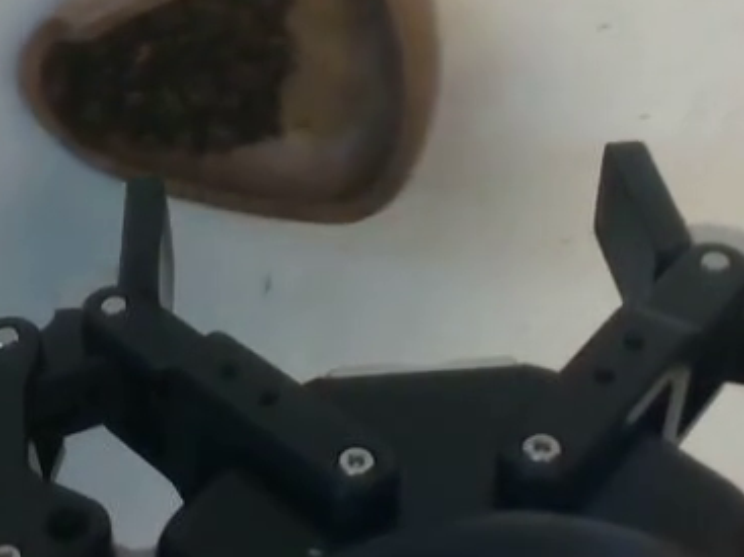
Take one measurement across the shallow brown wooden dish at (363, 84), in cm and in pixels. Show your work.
Real span ~ 9.8 cm
Edge pixels: (21, 56), (434, 56)
Span in the image = 434 - 21 = 413 px
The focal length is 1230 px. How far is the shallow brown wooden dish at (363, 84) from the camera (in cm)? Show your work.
Depth = focal length * real span / span in the image = 1230 * 9.8 / 413 = 29.2 cm
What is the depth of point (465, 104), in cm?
29.5
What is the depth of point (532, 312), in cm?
33.1
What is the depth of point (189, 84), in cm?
30.0
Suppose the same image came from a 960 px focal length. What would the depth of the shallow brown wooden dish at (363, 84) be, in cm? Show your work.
Depth = focal length * real span / span in the image = 960 * 9.8 / 413 = 22.8 cm
